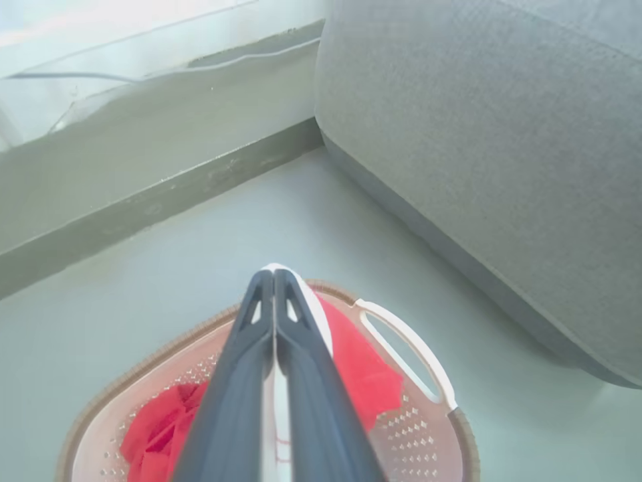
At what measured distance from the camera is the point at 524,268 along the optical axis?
14.08 inches

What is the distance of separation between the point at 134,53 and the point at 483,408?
97.0 centimetres

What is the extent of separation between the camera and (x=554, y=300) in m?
0.35

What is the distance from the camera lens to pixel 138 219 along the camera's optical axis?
54.3cm

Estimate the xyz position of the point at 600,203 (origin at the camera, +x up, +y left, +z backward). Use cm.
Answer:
(3.1, -22.7, -28.4)

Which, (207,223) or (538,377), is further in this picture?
(207,223)

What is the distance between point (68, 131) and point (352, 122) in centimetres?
55.7

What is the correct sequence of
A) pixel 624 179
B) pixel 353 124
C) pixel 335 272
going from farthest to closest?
pixel 335 272, pixel 353 124, pixel 624 179

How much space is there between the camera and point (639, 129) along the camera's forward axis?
258 mm

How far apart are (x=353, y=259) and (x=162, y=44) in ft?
2.27

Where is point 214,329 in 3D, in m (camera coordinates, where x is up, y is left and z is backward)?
(-0.089, 0.107, -0.317)

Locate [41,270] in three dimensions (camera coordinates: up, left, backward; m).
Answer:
(-0.048, 0.457, -0.473)

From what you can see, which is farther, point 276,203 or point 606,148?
point 276,203

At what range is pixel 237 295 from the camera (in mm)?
501

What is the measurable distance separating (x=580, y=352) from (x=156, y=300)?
0.54 m

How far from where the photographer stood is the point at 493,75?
0.31 m

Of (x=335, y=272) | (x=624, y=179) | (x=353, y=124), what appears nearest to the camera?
(x=624, y=179)

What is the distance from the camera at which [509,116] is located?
0.31 metres

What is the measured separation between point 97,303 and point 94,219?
0.14 meters

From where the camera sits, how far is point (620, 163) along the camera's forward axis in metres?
0.27

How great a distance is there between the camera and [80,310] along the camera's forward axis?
1.504 ft

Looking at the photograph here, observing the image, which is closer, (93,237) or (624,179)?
(624,179)

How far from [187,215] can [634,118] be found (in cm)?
58.6
